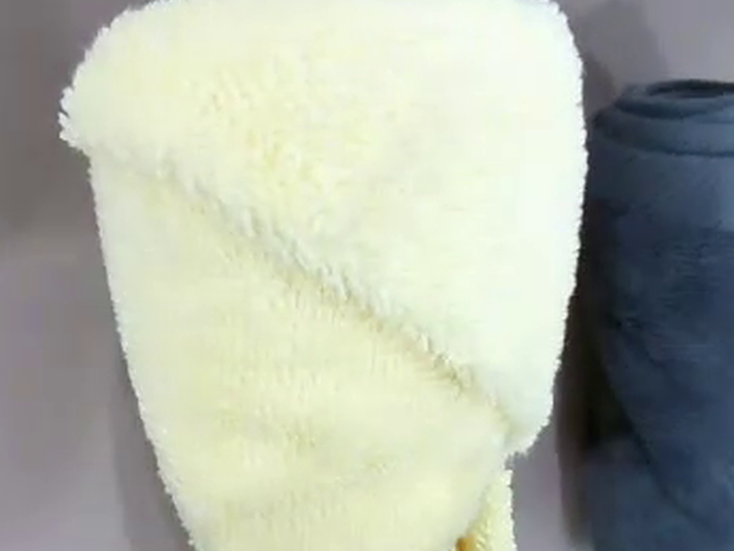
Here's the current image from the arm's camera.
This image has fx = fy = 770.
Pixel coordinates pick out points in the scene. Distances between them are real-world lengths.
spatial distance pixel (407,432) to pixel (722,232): 16.6cm
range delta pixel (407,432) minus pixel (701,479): -14.8cm
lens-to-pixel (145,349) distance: 9.5cm
